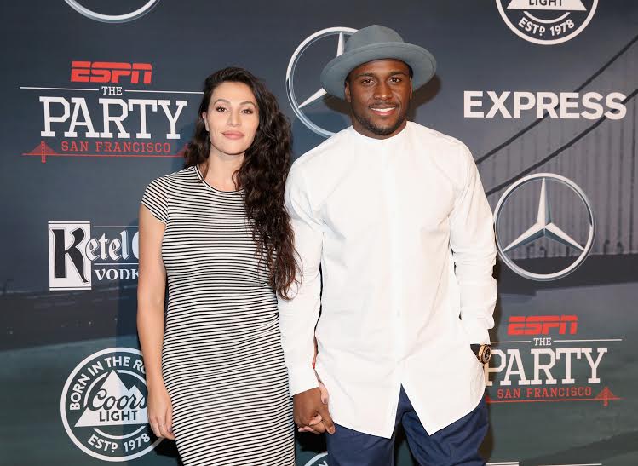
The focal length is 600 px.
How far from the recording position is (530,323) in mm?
2766

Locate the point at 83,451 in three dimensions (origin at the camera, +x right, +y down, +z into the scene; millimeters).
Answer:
(-1034, 959, 2611)

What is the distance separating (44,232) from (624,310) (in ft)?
8.72

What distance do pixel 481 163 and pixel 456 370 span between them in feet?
3.77

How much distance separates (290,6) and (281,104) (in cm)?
43

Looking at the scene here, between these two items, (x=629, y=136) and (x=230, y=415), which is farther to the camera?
(x=629, y=136)

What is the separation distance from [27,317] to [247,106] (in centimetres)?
139

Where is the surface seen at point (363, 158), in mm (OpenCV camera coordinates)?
(144, -244, 1938)

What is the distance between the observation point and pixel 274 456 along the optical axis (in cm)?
195

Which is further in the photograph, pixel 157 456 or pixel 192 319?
pixel 157 456

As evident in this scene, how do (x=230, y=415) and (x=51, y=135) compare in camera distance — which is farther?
(x=51, y=135)

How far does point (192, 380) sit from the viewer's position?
6.15 ft

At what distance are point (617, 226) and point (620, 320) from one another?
0.45 metres

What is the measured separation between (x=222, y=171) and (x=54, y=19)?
1.14 meters

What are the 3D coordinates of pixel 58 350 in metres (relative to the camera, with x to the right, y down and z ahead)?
(-1.13, 0.51, 2.58)

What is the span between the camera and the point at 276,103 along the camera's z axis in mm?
2078

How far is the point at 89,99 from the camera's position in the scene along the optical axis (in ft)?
8.36

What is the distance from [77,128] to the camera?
2.55 metres

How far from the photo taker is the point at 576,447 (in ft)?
9.32

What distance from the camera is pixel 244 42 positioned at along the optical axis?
2.59 m

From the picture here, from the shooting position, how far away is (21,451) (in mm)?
2586
